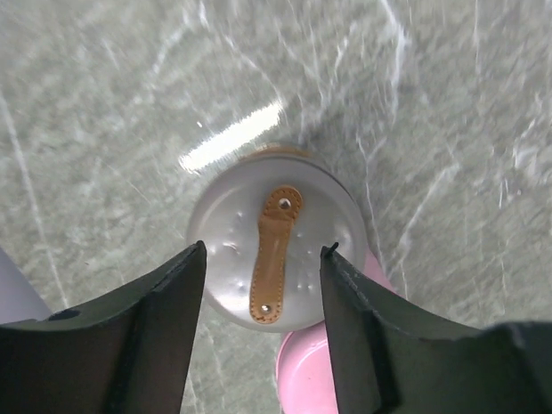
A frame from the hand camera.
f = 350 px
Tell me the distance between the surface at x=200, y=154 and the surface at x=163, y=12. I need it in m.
0.132 m.
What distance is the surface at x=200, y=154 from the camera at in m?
0.350 m.
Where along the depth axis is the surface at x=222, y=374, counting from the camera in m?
0.414 m.
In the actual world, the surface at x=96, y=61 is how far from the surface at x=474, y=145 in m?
0.373 m.
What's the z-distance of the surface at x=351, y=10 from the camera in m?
0.312 m.
